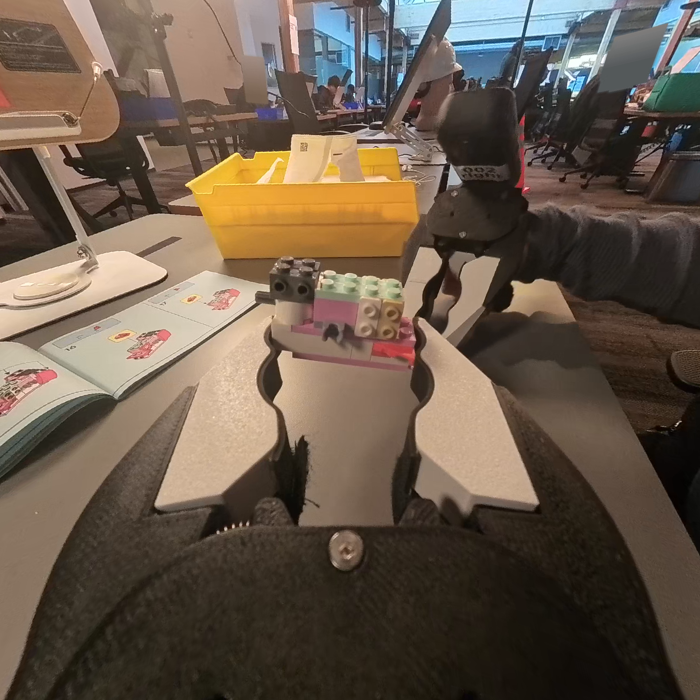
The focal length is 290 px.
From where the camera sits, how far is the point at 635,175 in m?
3.674

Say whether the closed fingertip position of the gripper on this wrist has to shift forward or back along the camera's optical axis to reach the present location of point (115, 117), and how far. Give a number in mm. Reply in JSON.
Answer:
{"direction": "forward", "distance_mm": 207}

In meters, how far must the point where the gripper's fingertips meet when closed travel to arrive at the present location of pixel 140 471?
0.107

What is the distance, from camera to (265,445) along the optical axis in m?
0.072

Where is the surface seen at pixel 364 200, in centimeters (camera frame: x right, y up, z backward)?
(1.8, 18.7, -36.7)

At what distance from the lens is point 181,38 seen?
14.117 feet

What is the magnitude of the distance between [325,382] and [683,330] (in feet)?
6.349

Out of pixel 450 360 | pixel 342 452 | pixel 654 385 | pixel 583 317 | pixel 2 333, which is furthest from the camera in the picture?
pixel 583 317

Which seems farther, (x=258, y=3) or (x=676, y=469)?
(x=258, y=3)

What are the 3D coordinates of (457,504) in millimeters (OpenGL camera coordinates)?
(24, -34, -65)

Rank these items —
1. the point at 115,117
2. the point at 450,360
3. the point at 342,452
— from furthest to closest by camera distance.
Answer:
1. the point at 115,117
2. the point at 342,452
3. the point at 450,360

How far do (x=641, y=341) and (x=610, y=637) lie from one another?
1794 mm

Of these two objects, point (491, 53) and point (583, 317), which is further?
point (491, 53)

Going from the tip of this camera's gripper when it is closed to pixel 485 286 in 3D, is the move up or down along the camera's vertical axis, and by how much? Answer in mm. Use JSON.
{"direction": "up", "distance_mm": 34}

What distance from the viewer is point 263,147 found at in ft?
9.149

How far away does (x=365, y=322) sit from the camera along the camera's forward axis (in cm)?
10.5

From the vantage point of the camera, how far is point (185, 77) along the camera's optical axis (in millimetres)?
4484

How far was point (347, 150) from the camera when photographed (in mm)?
438

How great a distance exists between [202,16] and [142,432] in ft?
22.669

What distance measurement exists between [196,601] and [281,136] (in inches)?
140.71

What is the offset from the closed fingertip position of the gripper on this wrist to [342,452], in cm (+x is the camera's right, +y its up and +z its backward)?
(-0.5, -8.2, -3.8)

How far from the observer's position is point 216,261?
433mm

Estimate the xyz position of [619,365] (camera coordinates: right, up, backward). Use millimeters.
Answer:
(1104, -62, -1202)

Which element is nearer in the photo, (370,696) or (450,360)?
(370,696)

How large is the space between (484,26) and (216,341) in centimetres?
705.8

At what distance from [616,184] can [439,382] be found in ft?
16.449

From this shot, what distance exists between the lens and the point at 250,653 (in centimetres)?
4.0
